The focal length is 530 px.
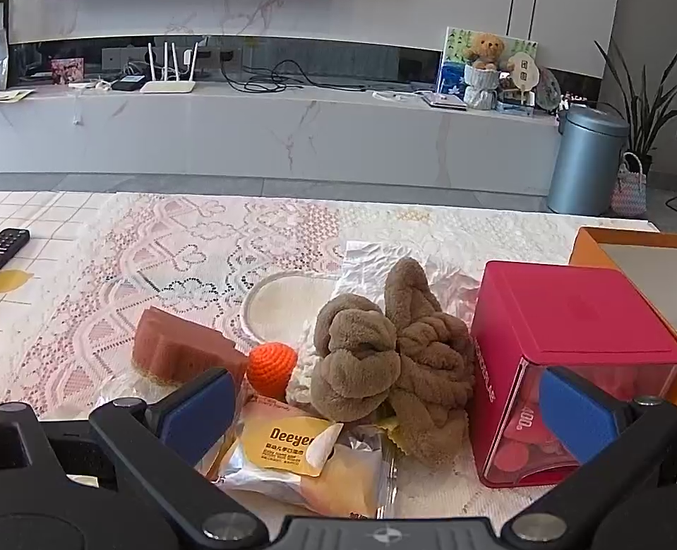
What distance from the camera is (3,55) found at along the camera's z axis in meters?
1.762

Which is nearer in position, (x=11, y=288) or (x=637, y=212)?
(x=11, y=288)

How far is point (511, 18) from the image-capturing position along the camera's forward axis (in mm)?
1839

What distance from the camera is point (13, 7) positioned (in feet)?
5.538

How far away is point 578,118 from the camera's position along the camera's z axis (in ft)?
5.433

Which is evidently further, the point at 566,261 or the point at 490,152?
the point at 490,152

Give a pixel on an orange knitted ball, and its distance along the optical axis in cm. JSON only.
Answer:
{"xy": [272, 368], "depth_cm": 37.1}

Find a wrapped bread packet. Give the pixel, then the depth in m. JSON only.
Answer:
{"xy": [307, 458], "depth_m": 0.294}

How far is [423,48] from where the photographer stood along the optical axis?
6.256ft

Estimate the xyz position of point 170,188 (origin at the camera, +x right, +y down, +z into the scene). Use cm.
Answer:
(-59.1, -29.7, 176.6)

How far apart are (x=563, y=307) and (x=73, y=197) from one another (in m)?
0.657

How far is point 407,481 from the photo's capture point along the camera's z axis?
334 mm

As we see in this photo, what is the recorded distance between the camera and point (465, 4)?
1811 millimetres

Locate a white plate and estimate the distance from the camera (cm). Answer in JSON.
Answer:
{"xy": [279, 303], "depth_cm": 49.3}

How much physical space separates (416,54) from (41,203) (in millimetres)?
1643

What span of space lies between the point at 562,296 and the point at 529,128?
66.22 inches

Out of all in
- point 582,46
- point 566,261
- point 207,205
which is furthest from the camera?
point 582,46

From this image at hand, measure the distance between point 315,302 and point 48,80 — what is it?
2.012 m

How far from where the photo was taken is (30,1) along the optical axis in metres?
1.687

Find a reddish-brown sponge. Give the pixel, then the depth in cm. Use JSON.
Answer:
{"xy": [180, 349], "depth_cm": 31.0}

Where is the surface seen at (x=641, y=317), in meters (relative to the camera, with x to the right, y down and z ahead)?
(0.204, 0.031, 0.316)

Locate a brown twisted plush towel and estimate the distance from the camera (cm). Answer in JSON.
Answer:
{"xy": [395, 352], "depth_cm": 32.3}
